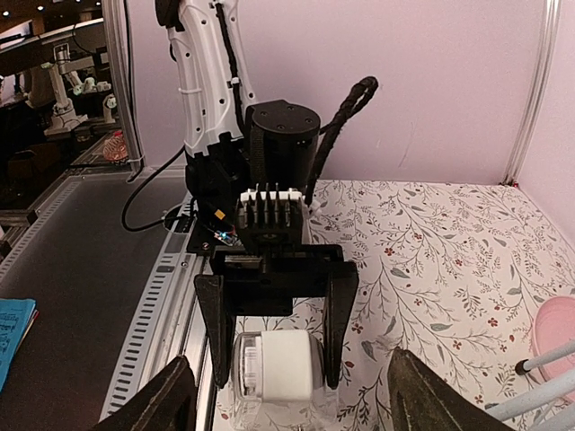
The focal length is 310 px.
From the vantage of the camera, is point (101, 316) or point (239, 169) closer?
point (239, 169)

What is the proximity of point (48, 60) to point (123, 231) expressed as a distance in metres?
0.572

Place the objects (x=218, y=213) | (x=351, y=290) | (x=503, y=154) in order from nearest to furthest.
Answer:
(x=351, y=290) < (x=218, y=213) < (x=503, y=154)

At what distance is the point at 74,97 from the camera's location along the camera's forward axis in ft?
3.199

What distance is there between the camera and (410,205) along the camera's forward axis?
60.2 cm

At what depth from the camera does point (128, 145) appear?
2.227 ft

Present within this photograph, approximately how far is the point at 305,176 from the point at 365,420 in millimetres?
263

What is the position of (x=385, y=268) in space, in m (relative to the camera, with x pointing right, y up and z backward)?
(0.152, -0.085, -0.459)

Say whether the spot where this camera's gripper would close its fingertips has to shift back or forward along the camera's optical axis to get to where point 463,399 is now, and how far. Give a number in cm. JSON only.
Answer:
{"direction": "back", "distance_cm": 3.5}

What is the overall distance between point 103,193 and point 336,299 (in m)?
0.655

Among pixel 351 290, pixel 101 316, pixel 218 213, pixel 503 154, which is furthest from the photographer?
pixel 503 154

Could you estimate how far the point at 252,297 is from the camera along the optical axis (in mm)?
235

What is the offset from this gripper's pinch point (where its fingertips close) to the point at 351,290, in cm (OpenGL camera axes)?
(4.2, 0.0, -11.1)

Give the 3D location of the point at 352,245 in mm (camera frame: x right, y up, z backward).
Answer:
(106, -53, -503)

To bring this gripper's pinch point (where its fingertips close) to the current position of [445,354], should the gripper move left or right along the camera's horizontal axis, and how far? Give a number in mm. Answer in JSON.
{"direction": "right", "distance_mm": 199}

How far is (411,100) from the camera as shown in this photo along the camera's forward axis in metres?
0.638

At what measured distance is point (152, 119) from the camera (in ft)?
2.152

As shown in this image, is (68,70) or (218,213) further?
(68,70)

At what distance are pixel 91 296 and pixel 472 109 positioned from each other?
2.917ft

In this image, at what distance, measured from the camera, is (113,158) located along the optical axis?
0.736m

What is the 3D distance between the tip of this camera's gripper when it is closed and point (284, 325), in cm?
29.8

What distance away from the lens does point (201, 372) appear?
0.317m

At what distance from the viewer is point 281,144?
229mm

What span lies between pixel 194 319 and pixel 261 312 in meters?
0.176

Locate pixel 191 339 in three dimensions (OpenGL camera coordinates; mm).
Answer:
(-123, -159, -353)

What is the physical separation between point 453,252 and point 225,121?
42.9 centimetres

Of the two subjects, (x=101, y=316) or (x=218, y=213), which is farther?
(x=218, y=213)
